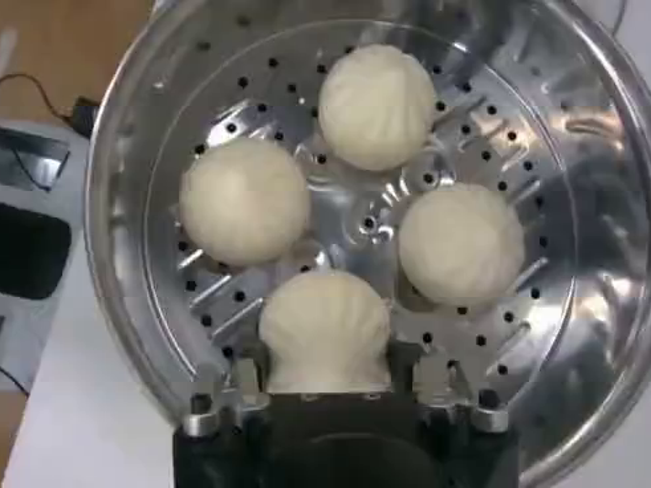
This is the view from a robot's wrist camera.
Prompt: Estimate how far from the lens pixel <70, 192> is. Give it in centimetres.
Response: 88.1 cm

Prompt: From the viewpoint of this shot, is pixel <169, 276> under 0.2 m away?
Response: no

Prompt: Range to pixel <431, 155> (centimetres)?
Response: 28.8 cm

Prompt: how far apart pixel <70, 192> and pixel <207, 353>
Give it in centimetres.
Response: 80.2 cm

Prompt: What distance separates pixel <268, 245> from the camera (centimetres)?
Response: 23.2 cm

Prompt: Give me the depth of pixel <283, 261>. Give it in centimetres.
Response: 26.7 cm

